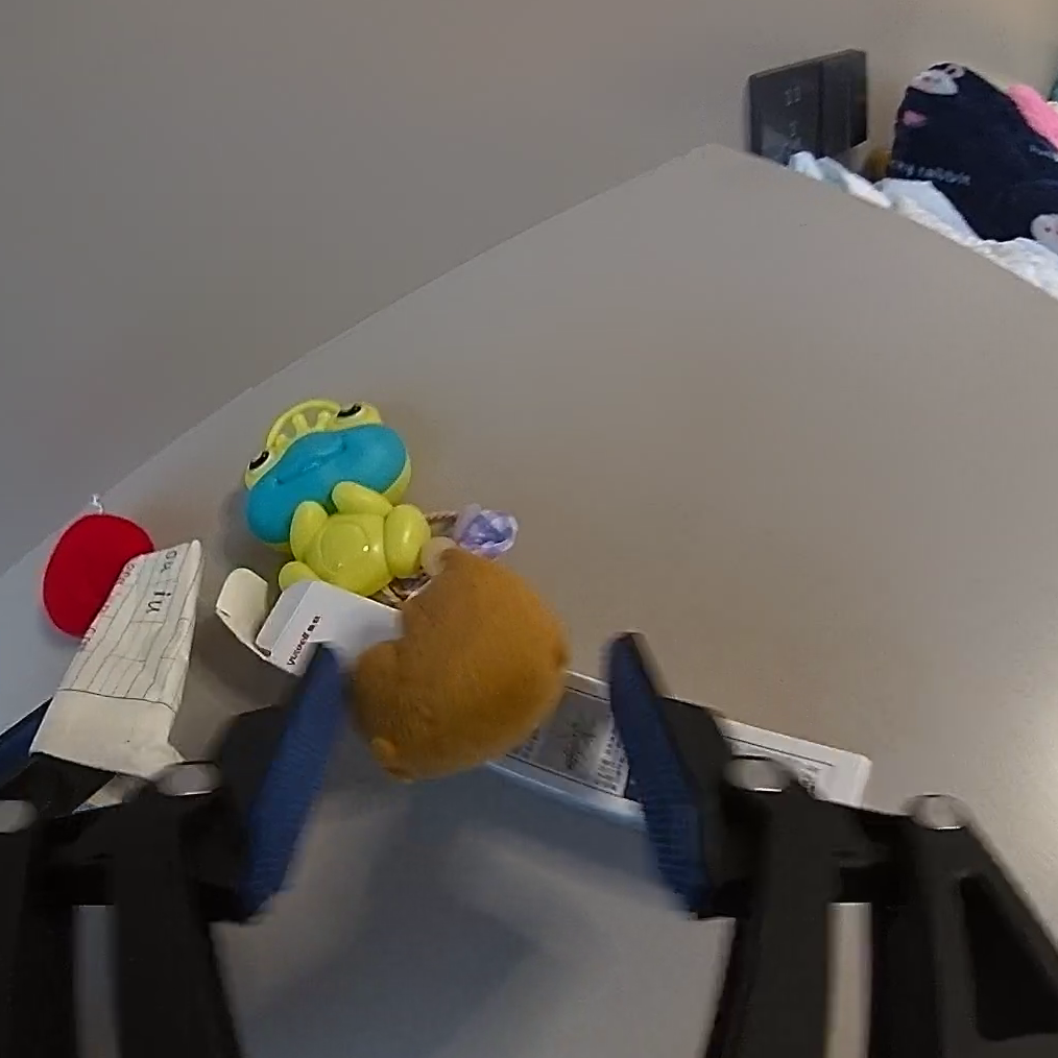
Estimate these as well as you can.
### Which side edge, left or right, could the frog reach with the shorter sideways trip?
Left.

### If your eyes travel up the frame, which of the frog or the brown bear is the final one they meet?
The frog.

### After turning the picture upside down, would the frog end up nearer the top edge than the brown bear?
No.

### Suppose the frog and the brown bear were shifted, keeping their distances from the camera, so it looked straight through both. Which would be in front, the brown bear or the frog?
The brown bear.

